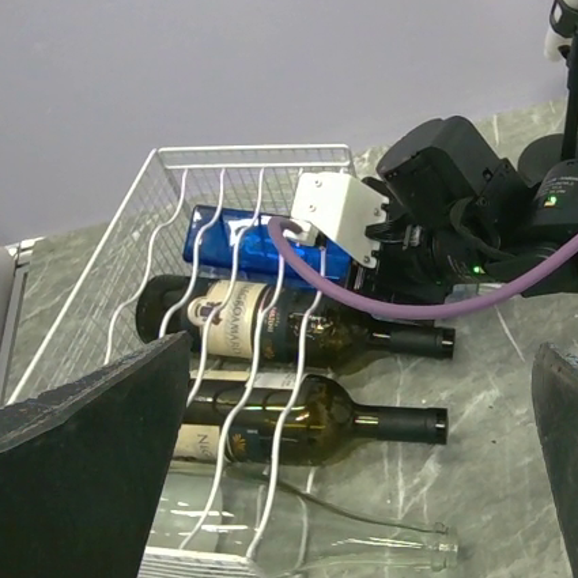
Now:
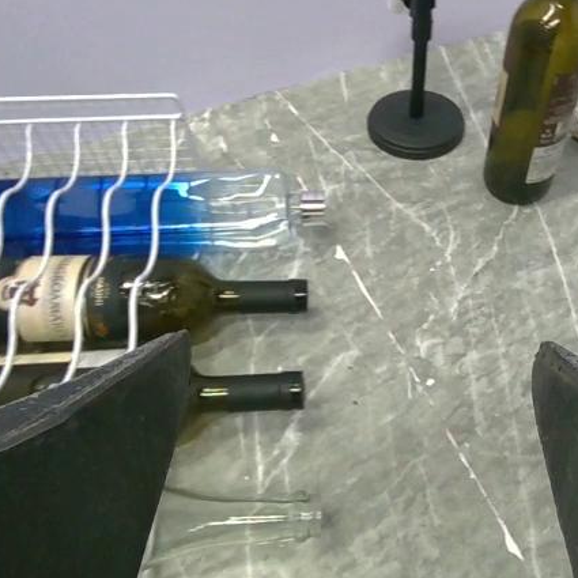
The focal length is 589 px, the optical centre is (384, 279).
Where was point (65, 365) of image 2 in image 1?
[242, 383]
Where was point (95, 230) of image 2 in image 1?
[273, 262]
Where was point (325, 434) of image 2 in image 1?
[463, 469]
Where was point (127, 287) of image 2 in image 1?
[294, 317]
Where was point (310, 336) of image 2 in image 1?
[454, 372]
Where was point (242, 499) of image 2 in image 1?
[383, 522]
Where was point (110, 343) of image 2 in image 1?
[275, 364]
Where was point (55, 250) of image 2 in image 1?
[239, 278]
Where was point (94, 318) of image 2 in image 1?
[265, 342]
